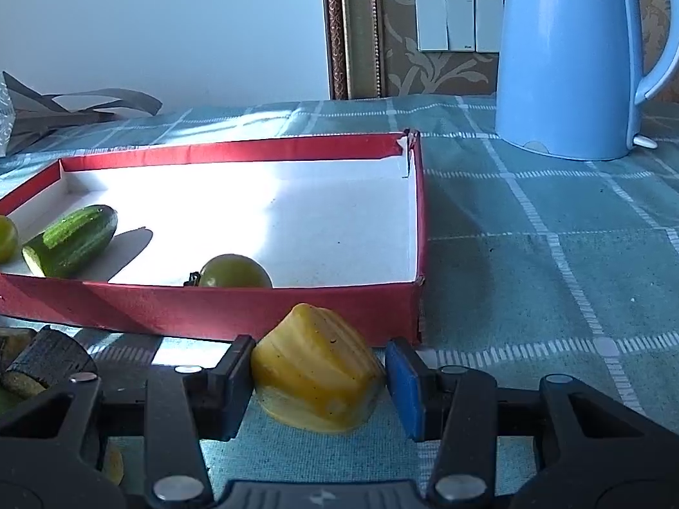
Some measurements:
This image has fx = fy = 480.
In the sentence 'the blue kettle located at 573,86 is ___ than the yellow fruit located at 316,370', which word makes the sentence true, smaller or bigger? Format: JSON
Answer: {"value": "bigger"}
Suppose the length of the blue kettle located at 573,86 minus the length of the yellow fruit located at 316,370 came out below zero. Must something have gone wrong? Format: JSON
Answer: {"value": "yes"}
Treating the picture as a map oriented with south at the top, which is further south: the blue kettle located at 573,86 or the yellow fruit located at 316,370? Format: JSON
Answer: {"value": "the blue kettle"}
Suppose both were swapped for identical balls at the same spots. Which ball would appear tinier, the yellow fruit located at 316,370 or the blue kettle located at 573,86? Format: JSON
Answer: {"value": "the blue kettle"}
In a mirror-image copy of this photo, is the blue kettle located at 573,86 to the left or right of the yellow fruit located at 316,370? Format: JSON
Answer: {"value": "left"}
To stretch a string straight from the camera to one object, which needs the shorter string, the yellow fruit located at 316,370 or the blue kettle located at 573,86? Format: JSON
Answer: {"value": "the yellow fruit"}
